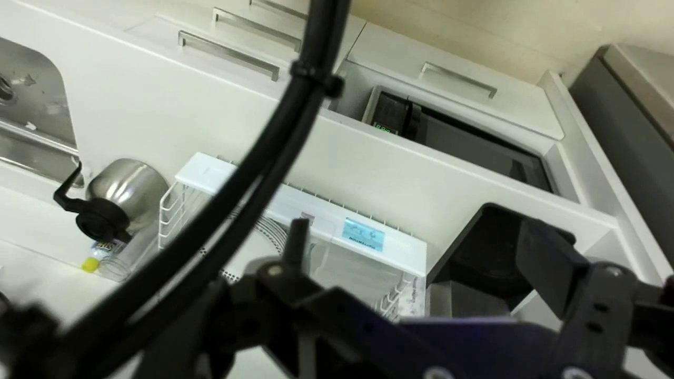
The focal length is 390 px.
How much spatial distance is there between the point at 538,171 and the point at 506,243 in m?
0.309

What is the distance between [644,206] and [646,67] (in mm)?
529

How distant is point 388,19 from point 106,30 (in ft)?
3.134

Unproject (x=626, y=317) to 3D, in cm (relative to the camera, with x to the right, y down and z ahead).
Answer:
(6.5, 2.9, 8.8)

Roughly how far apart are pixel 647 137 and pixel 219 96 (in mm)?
1059

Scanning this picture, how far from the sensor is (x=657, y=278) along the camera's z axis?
68.3 cm

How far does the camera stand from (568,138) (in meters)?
1.110

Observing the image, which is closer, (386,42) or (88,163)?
(88,163)

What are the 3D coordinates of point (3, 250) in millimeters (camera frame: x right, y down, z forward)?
(-913, 162, 1051)

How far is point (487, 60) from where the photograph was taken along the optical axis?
1.427 m

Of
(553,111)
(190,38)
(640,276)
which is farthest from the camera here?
(553,111)

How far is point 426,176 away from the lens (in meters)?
0.805

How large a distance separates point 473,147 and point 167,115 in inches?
29.94

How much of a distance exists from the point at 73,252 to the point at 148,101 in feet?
1.878

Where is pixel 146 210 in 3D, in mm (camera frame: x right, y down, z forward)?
(-474, 49, 948)

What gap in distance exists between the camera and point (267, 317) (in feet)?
0.376

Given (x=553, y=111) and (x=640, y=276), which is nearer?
(x=640, y=276)

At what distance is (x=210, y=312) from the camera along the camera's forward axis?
0.097 m

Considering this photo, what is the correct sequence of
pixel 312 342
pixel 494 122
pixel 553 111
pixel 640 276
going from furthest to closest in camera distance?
1. pixel 553 111
2. pixel 494 122
3. pixel 640 276
4. pixel 312 342

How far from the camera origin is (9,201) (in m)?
1.153

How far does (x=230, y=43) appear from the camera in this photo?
893 millimetres

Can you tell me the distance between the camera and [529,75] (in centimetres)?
143.0

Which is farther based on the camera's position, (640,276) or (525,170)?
(525,170)
